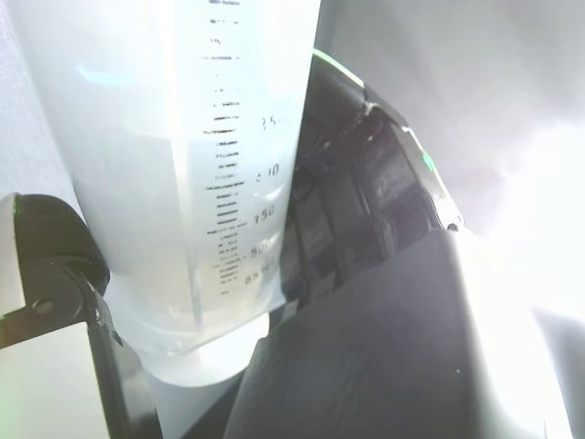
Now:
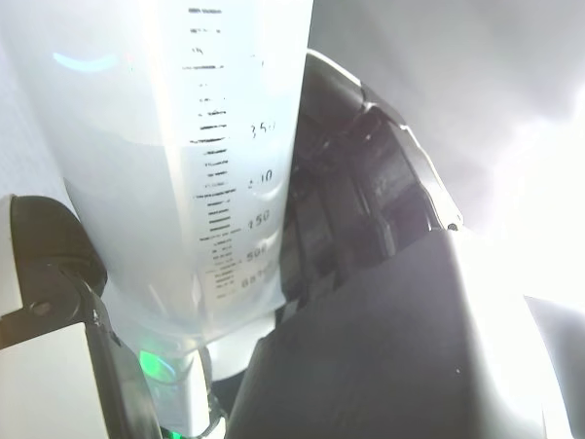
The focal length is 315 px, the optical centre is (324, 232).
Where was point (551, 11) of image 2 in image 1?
out of view
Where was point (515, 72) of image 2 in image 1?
[545, 80]
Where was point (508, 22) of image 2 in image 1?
[542, 28]
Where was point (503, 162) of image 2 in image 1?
[526, 172]
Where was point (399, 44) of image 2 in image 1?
[424, 45]
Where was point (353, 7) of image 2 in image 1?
[378, 4]
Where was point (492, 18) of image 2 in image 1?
[524, 23]
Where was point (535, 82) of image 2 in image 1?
[566, 92]
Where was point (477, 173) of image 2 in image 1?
[498, 183]
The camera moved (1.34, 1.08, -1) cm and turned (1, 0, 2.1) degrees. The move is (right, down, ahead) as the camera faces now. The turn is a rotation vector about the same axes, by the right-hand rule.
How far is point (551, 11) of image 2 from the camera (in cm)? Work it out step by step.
In image 1: out of view, so can't triangulate
Estimated depth ≈ 23.7 cm
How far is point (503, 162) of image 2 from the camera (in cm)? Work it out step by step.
In image 1: (526, 172)
Lens distortion: small
Without the rotation = (526, 172) rotated by (-1, 0, -2.1) degrees = (523, 170)
Disparity in x = 523 - 503 = 20 px
Pixels from centre = 523 - 324 = 199 px
Depth = (focal length × move right - pixels from centre × move ahead) / disparity = (315 × 1.34 - 199 × (-1)) / 20 = (422.1 - (-199)) / 20 = 621.1 / 20 = 31.1 cm
